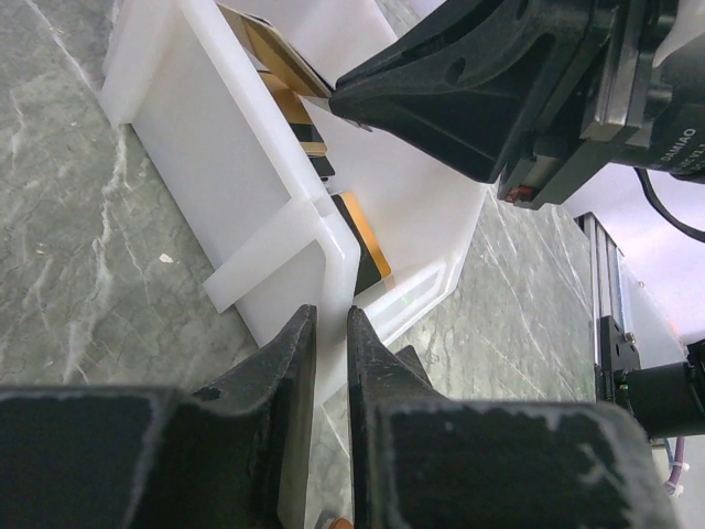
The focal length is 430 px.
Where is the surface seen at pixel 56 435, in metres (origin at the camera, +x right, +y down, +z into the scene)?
(-0.022, 0.013, 0.032)

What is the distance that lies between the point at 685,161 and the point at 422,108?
0.087 meters

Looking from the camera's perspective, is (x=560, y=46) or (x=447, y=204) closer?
(x=560, y=46)

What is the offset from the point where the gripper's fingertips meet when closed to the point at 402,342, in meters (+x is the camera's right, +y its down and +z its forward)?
(0.029, 0.025, 0.103)

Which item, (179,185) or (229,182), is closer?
(229,182)

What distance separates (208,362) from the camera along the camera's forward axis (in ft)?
0.567

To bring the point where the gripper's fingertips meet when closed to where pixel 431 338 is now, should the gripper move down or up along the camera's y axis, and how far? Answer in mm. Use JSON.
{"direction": "down", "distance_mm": 26}

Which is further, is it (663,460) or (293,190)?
(663,460)

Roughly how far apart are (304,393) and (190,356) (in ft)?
0.269

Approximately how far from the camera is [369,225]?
250mm

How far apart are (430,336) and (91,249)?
0.625 feet

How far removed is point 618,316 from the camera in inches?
20.28

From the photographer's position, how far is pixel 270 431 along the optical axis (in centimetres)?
6.3

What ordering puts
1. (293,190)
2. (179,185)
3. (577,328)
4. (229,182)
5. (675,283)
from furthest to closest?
1. (675,283)
2. (577,328)
3. (179,185)
4. (229,182)
5. (293,190)

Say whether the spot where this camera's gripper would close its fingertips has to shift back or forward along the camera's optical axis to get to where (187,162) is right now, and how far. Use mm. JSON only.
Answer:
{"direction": "forward", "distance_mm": 21}

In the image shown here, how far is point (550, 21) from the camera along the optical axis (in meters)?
0.097

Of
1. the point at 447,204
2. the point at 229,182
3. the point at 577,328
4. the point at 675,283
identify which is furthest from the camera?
the point at 675,283

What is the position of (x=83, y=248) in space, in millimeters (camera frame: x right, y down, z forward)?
(-99, -7, 158)

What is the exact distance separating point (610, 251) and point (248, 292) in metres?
0.599

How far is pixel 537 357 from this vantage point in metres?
0.351

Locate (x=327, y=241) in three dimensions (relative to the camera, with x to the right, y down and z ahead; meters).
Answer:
(-0.007, -0.008, 0.129)

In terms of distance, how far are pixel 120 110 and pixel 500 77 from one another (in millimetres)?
150

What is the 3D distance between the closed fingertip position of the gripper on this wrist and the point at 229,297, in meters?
0.056

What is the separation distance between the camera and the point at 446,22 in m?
0.142

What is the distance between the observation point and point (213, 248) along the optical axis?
0.182 m

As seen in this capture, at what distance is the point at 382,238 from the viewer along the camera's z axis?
24.8 cm
